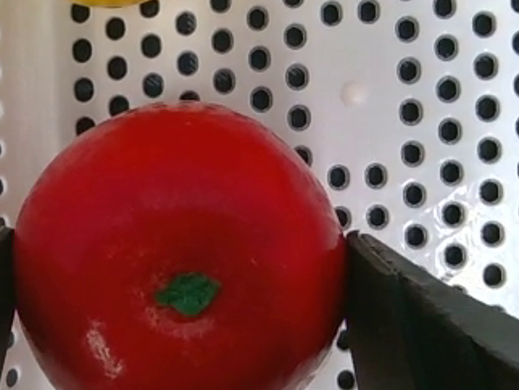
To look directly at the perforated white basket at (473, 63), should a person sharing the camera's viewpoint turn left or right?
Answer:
right
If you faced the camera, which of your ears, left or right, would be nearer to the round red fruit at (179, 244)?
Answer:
right
